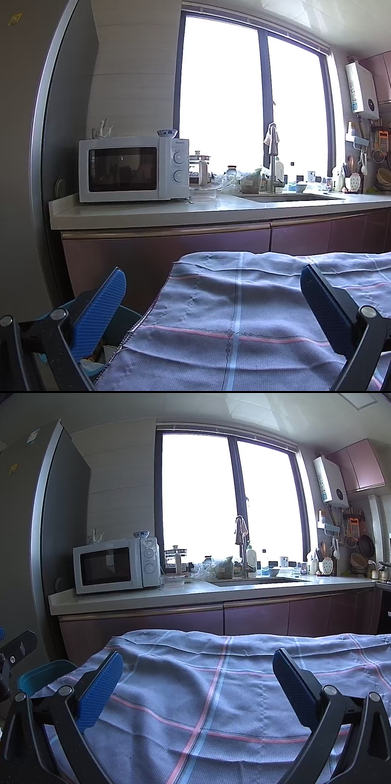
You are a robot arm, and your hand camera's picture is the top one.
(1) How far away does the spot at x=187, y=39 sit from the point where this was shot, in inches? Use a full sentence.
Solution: From where the picture was taken, the spot at x=187, y=39 is about 50.9 inches away.
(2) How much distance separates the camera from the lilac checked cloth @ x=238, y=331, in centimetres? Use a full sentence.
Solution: The lilac checked cloth @ x=238, y=331 lies at roughly 23.5 centimetres from the camera.
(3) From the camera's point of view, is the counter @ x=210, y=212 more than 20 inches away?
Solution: yes
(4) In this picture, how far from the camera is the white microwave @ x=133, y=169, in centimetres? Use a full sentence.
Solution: From the viewpoint of this photo, the white microwave @ x=133, y=169 is 82.1 centimetres away.
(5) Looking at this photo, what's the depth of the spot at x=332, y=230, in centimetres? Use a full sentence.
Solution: In camera coordinates, the spot at x=332, y=230 has a depth of 85.0 centimetres.
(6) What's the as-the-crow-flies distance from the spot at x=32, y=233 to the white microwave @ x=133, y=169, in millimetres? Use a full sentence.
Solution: The vector from the spot at x=32, y=233 to the white microwave @ x=133, y=169 has a length of 455 millimetres.
